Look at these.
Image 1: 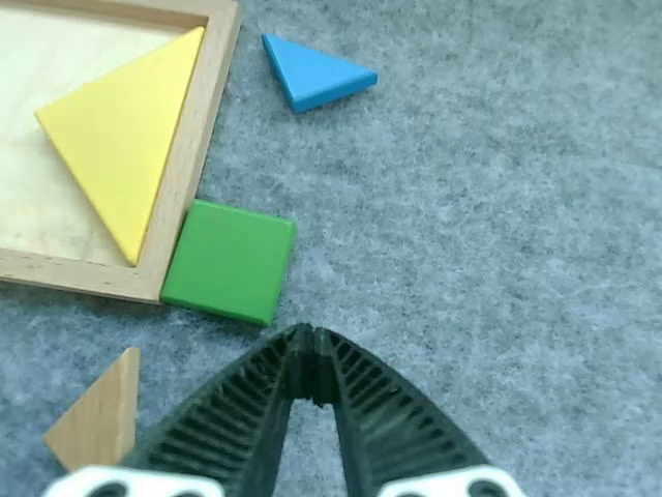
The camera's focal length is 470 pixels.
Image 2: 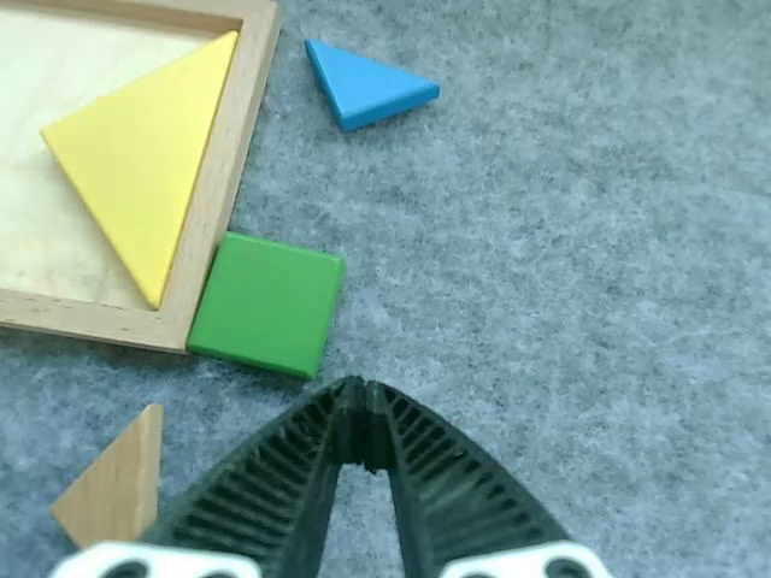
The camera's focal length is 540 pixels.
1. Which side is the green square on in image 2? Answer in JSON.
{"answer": "left"}
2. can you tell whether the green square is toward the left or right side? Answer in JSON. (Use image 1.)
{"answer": "left"}
